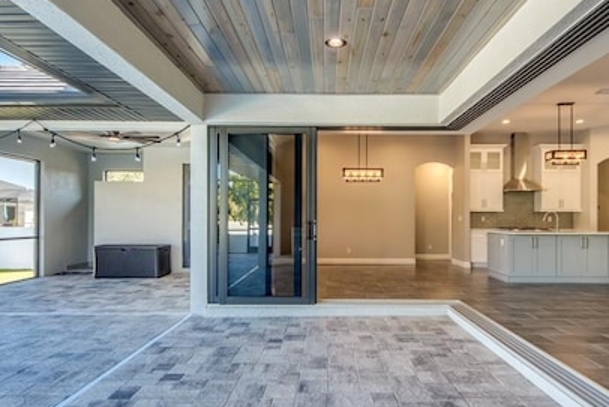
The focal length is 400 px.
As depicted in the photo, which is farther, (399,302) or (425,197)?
(425,197)

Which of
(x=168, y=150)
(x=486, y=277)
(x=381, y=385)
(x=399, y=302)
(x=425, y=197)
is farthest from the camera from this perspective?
(x=425, y=197)

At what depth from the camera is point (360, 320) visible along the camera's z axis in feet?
16.5

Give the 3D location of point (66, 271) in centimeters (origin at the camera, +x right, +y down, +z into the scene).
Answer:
(-559, 162, 983)

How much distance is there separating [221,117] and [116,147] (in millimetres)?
5872

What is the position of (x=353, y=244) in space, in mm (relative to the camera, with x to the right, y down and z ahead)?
(1260, 1031, 10077)

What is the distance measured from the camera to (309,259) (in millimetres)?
5392

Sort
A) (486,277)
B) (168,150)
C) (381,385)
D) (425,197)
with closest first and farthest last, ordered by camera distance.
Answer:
(381,385)
(486,277)
(168,150)
(425,197)

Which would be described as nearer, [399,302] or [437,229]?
[399,302]

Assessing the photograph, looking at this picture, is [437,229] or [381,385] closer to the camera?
[381,385]

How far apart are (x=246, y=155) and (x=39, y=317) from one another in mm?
3474

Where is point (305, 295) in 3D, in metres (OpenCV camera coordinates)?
(0.03, 1.23, 5.38)

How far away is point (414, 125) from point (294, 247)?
2258mm

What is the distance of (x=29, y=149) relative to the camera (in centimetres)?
866

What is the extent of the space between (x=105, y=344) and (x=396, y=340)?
305 cm

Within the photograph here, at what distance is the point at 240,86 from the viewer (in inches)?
196

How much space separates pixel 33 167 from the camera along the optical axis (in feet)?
29.6

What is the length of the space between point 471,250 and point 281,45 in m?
7.12

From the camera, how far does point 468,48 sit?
3669 millimetres

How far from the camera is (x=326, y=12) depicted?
307 centimetres

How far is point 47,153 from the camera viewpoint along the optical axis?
9.19 meters

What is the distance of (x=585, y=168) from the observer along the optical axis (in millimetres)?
8668

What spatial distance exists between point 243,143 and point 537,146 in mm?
6940
